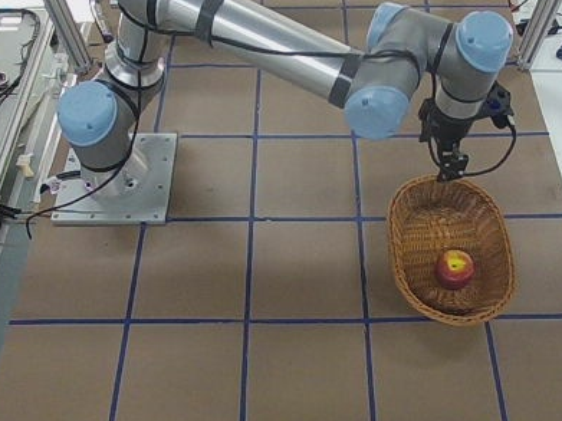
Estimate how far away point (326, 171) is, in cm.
125.2
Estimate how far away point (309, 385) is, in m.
1.00
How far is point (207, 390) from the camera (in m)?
1.00
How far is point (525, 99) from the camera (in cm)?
135.4
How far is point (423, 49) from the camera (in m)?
0.73
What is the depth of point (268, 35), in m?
0.69
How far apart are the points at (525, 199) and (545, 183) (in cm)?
7.1
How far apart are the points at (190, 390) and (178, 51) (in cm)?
93.0
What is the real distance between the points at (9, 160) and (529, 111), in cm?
192.6
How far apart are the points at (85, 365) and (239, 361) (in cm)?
29.6
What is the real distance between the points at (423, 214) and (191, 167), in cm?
54.9
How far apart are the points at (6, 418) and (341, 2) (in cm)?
135.7
